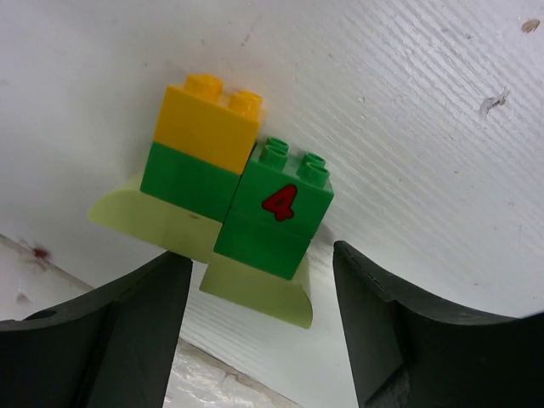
1. Which way across the photo must the dark green brick @ x=250, y=241 be dragged so that it reaches the light green curved lego @ x=133, y=212? Answer right or left.
Left.
2. Straight-line check: does the yellow brick @ x=210, y=125 lie within 0.084 m of the fingertips? Answer yes or no.
Yes.
3. In the frame, which way do you look from the dark green brick @ x=250, y=241 to find the yellow brick @ x=210, y=125: down or up?
Up.
